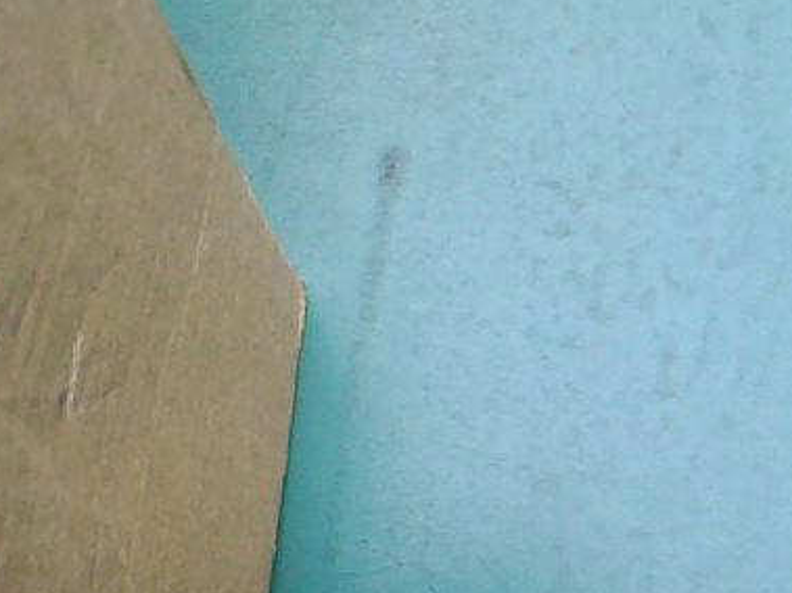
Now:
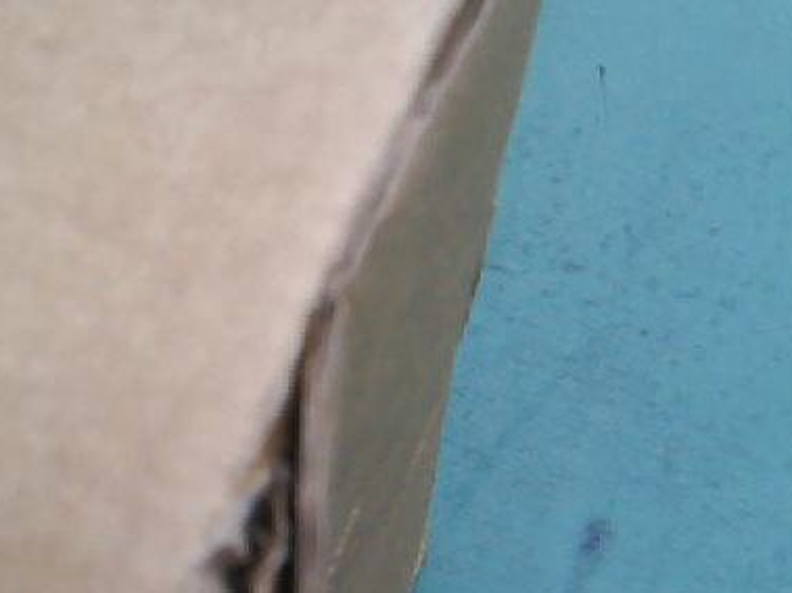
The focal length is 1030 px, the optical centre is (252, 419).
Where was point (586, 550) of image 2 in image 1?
[386, 179]
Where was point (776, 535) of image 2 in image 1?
[551, 105]
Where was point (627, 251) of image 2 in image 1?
out of view
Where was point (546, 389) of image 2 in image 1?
[318, 42]
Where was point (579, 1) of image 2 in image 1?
out of view
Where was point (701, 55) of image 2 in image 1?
out of view
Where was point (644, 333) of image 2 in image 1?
out of view
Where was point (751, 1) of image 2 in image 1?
out of view
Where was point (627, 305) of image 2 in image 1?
out of view
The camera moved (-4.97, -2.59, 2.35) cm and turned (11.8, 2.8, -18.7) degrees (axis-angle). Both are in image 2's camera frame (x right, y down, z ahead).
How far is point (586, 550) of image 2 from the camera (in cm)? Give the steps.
In image 1: (386, 179)
Lens distortion: small
Without the rotation = (386, 179) rotated by (-11.8, -2.8, 18.7) degrees = (367, 438)
Shift in x = 367 − 586 = -219 px
Pixels from centre = 367 − 252 = 115 px
Depth = (focal length × move right − pixels from centre × move ahead) / shift = (1030 × (-4.97) − 115 × 2.35) / (-219) = (-5119.1 − 270.25) / (-219) = -5389.35 / (-219) = 24.6 cm
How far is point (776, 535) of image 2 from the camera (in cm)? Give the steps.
In image 1: (551, 105)
Lens distortion: small
Without the rotation = (551, 105) rotated by (-11.8, -2.8, 18.7) degrees = (537, 423)
Shift in x = 537 − 776 = -239 px
Pixels from centre = 537 − 252 = 285 px
Depth = (focal length × move right − pixels from centre × move ahead) / shift = (1030 × (-4.97) − 285 × 2.35) / (-239) = (-5119.1 − 669.75) / (-239) = -5788.85 / (-239) = 24.2 cm
